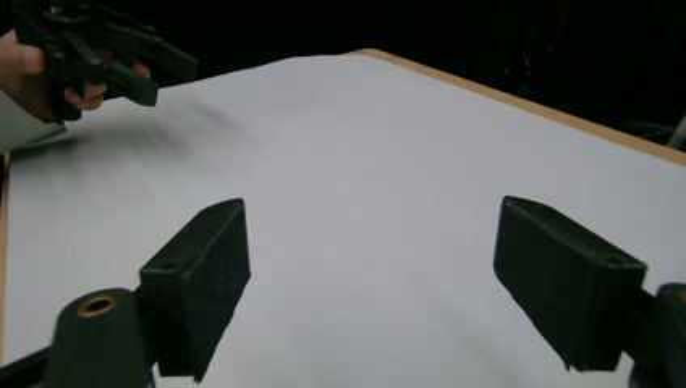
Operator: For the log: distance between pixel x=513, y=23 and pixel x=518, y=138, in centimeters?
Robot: That's roughly 130.4 centimeters.
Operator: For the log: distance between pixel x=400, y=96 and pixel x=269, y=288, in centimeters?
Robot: That's roughly 32.4 centimeters.
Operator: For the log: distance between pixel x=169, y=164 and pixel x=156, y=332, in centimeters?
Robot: That's roughly 30.8 centimeters.
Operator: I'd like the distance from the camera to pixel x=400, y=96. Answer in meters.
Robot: It's roughly 0.459 meters from the lens.
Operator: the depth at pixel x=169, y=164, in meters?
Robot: The camera is 0.337 meters from pixel x=169, y=164.
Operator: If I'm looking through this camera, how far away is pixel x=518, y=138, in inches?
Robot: I'd say 14.5 inches.
